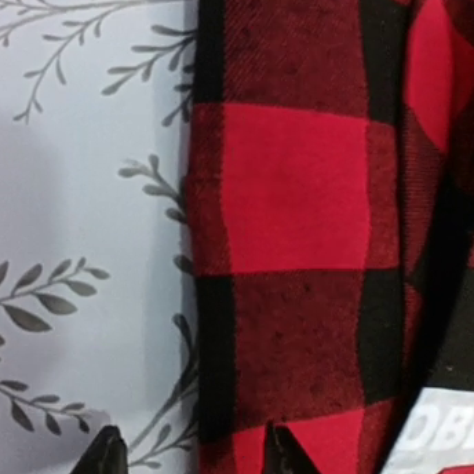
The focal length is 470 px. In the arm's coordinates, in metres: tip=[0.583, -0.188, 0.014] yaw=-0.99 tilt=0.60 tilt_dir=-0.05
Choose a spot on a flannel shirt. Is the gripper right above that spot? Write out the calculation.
Flannel shirt: at (411, 179)
Where the gripper would land: (177, 425)
Offset right in the picture ~ 0.060 m
Offset up in the picture ~ 0.059 m
Picture right, in the arm's axes = (cos(yaw), sin(yaw)) = (cos(-0.99), sin(-0.99)) = (0.549, -0.836)
Picture up, in the arm's axes = (-sin(yaw), cos(yaw)) = (0.836, 0.549)
Move = offset right * picture right + offset up * picture up = 0.060 * (0.549, -0.836) + 0.059 * (0.836, 0.549) = (0.082, -0.018) m
Target = tip + move = (0.583, -0.188) + (0.082, -0.018) = (0.665, -0.206) m
Distance to move = sqrt(0.082**2 + (-0.018)**2) = 0.084 m
Lined up (within 0.02 m)? 0.084 >= 0.02, so no
